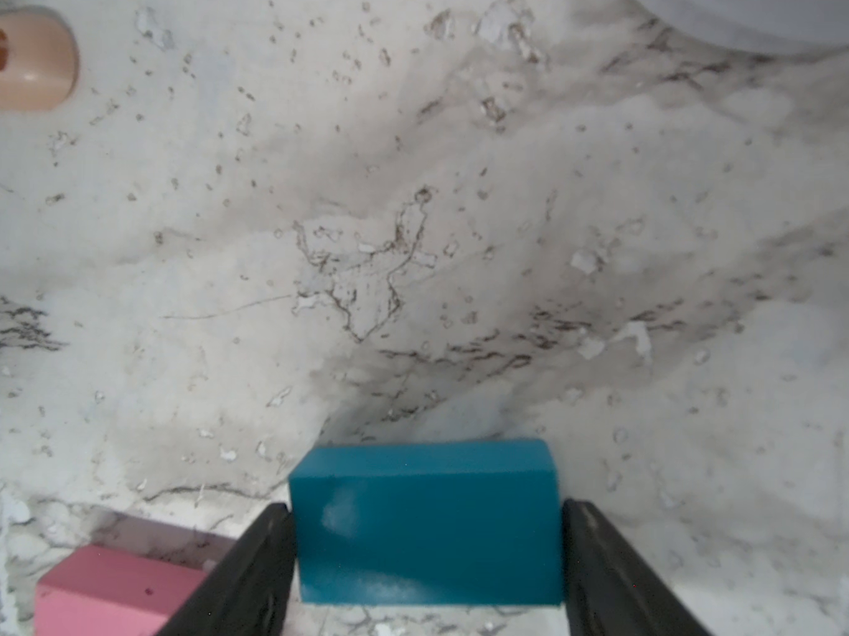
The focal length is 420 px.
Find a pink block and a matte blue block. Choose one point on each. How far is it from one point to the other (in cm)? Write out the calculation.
Pink block: at (106, 596), depth ≈ 10.5 cm
Matte blue block: at (422, 523), depth ≈ 9.0 cm
Gap in the image plane ≈ 8.3 cm
Depth gap = 10.5 − 9.0 = 1.5 cm
Distance = √(gap in the image plane² + depth gap²) = √(8.3² + 1.5²) = 8.4 cm
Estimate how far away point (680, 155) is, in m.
0.09
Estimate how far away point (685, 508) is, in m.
0.10
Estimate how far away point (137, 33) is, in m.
0.10
